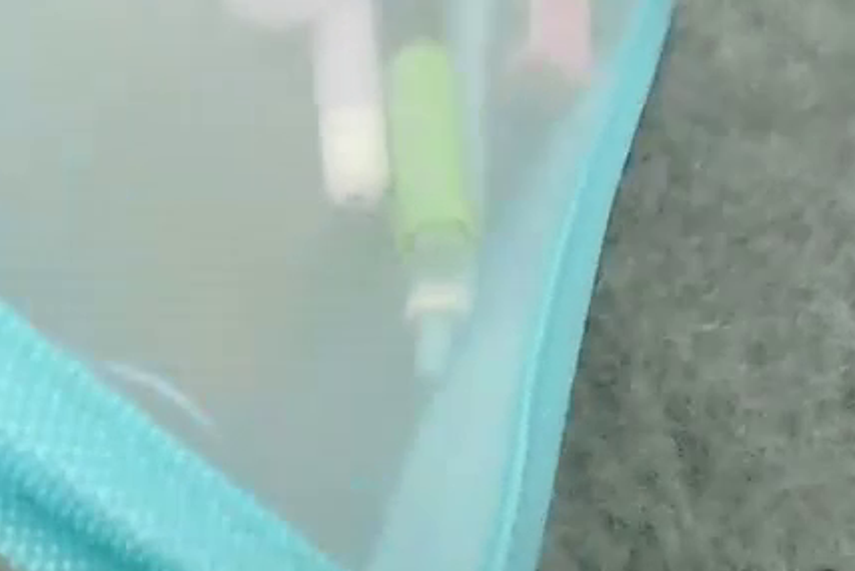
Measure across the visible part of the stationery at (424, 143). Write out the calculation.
True size ≈ 1.5 cm
Edges: (391, 146), (465, 141)
Apparent size = √((465 − 391)² + (146 − 141)²) = 74 px
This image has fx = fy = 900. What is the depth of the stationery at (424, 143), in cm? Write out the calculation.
Depth = focal length × true size / apparent size = 900 × 1.5 / 74 = 18.2 cm
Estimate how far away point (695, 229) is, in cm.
21.5
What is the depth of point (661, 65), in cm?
21.7
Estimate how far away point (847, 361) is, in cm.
21.8
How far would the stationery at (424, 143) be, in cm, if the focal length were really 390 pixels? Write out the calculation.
Depth = focal length × true size / apparent size = 390 × 1.5 / 74 = 7.9 cm
